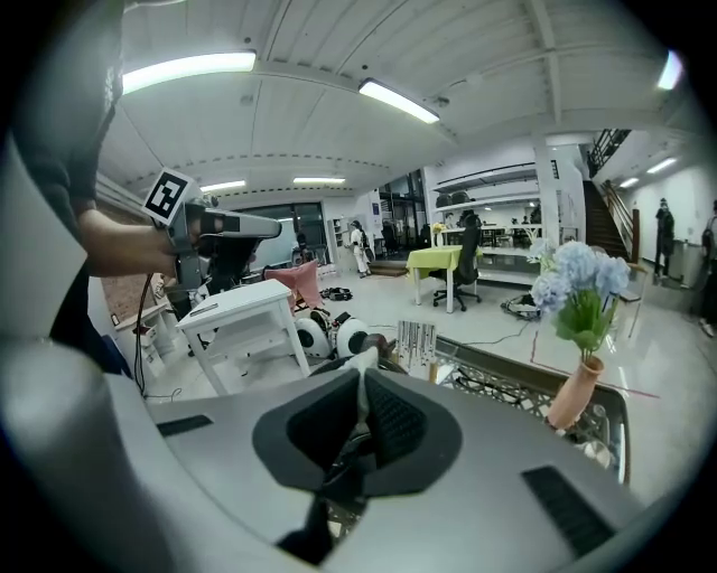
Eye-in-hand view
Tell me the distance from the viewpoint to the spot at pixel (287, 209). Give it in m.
4.643 m.
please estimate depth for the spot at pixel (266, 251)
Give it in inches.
178.3 in.
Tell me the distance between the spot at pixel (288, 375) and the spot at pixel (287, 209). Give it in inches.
191.7 in.
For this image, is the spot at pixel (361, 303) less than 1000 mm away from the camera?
No.
